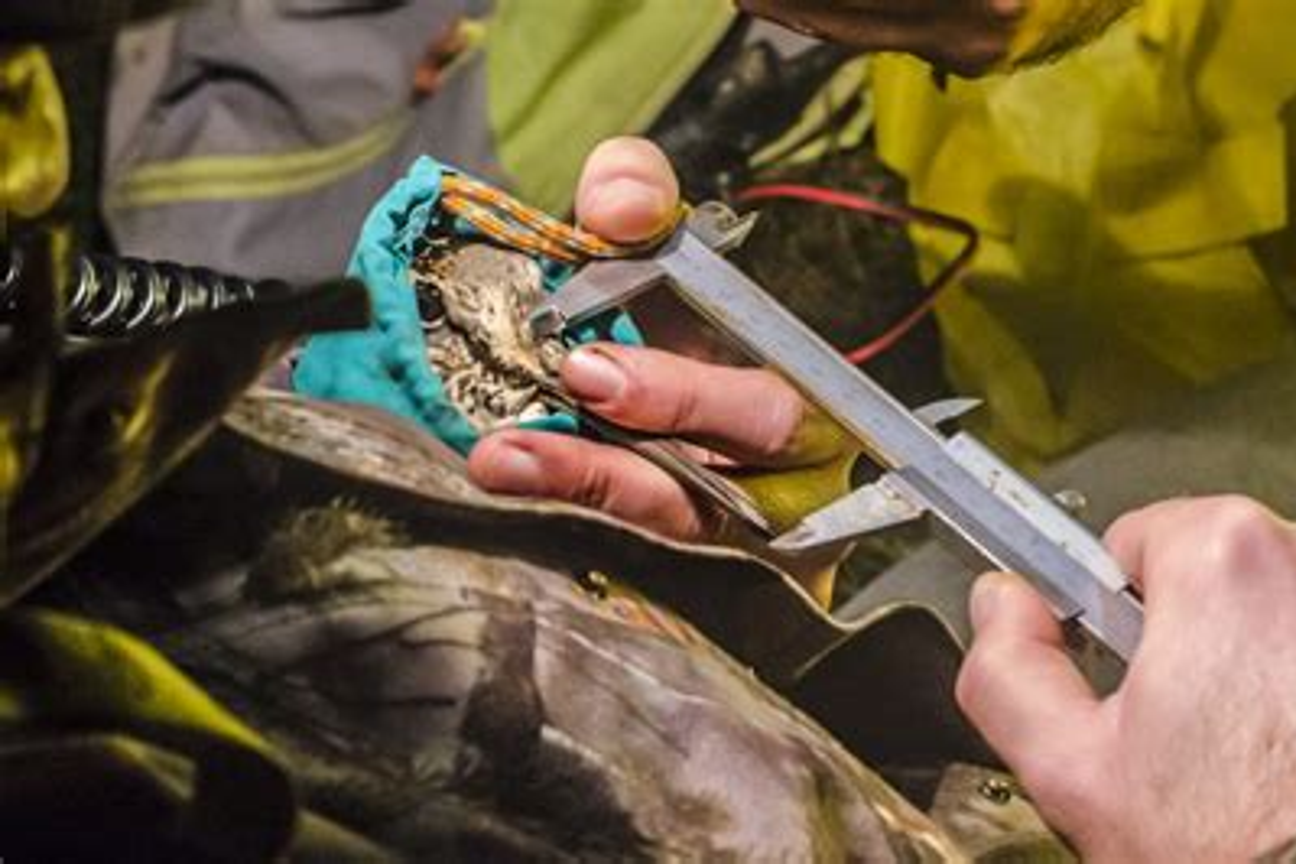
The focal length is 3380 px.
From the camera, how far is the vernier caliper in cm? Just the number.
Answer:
87.7
